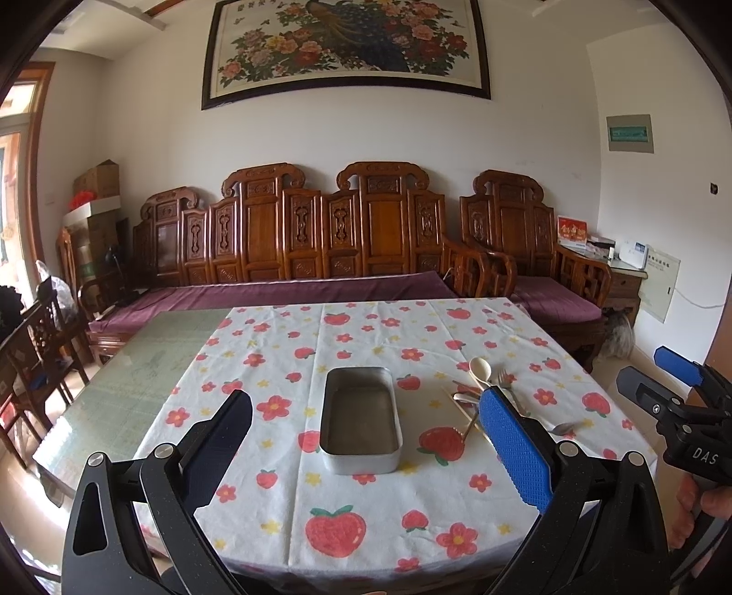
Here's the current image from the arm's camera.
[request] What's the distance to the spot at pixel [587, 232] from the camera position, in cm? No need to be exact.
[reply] 155 cm
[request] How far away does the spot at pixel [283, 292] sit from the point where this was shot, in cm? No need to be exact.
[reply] 137 cm
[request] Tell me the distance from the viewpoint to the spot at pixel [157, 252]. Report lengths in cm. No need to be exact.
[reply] 150 cm
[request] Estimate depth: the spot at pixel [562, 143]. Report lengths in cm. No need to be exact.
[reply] 136 cm
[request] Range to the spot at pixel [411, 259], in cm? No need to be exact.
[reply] 156 cm
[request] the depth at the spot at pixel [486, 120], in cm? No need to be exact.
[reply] 134 cm
